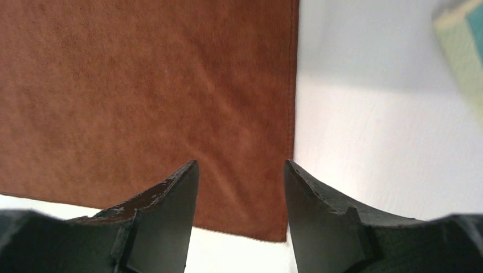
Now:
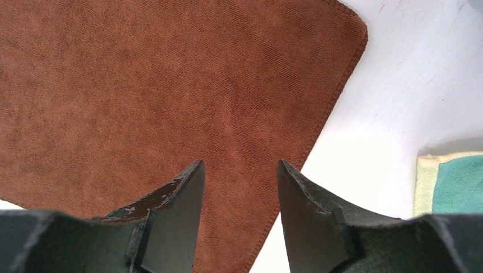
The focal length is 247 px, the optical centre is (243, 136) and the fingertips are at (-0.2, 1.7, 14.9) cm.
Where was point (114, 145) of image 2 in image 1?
[135, 139]
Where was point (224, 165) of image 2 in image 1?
[222, 121]
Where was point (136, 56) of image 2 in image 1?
[120, 59]
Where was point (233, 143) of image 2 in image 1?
[219, 96]
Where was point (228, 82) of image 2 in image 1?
[191, 44]
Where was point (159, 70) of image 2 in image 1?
[139, 61]
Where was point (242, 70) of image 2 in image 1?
[198, 26]
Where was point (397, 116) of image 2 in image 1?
out of view
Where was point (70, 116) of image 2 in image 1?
[100, 127]
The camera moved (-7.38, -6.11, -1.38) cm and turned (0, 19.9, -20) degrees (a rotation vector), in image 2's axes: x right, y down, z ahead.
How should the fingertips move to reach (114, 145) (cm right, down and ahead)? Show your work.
In image 1: (135, 139)
Lens distortion: small
With the camera's turn undone = (135, 139) rotated by (0, -19.9, 20) degrees = (18, 76)
Disparity in x = 18 - 114 = -96 px
Pixels from centre = 18 - 243 = -225 px
Depth = (focal length * move right - pixels from centre * move ahead) / disparity = (247 * (-7.38) - (-225) * (-1.38)) / (-96) = (-1822.86 - 310.5) / (-96) = -2133.36 / (-96) = 22.2 cm
Right of the camera ~ -11.8 cm
Down from the camera ~ 0.8 cm
Offset = (right, down, depth) - fingertips = (-11.8, 0.8, 22.2) - (-0.2, 1.7, 14.9) = (-11.6, -0.9, 7.3) cm
Is that point where the fingertips would close? no
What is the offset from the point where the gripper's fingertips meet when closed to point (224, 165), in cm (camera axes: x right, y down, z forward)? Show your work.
In image 1: (222, 121)
Lens distortion: small
With the camera's turn undone = (222, 121) rotated by (0, -19.9, 20) degrees = (138, 97)
Disparity in x = 138 - 224 = -86 px
Pixels from centre = 138 - 243 = -105 px
Depth = (focal length * move right - pixels from centre * move ahead) / disparity = (247 * (-7.38) - (-105) * (-1.38)) / (-86) = (-1822.86 - 144.9) / (-86) = -1967.76 / (-86) = 22.9 cm
Right of the camera = (x - centre x) * depth / focal length = (224 - 243) * 22.9 / 247 = -1.8 cm
Down from the camera = (y - centre y) * depth / focal length = (165 - 136) * 22.9 / 247 = 2.7 cm
Offset = (right, down, depth) - fingertips = (-1.8, 2.7, 22.9) - (-0.2, 1.7, 14.9) = (-1.6, 1.0, 8.0) cm
Is that point where the fingertips would close? no
